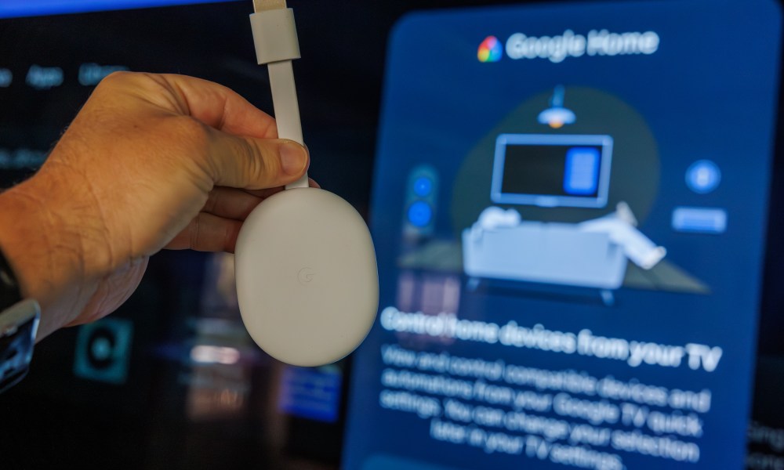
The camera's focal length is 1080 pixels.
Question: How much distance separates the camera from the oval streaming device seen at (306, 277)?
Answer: The depth is 45.4 cm.

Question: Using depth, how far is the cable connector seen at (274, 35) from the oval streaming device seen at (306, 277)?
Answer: Around 10.5 cm, point to point.

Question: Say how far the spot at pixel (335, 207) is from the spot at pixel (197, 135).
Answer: I get 6.8 cm.

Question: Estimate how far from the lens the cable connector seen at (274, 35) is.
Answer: Estimated at 46.2 cm.

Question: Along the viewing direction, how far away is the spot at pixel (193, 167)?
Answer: The depth is 46.7 cm.

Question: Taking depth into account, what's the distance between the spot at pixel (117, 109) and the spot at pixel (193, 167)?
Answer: It comes to 5.0 cm.

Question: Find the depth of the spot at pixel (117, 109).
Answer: I'd say 48.5 cm.

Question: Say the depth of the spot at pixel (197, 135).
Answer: About 46.9 cm.

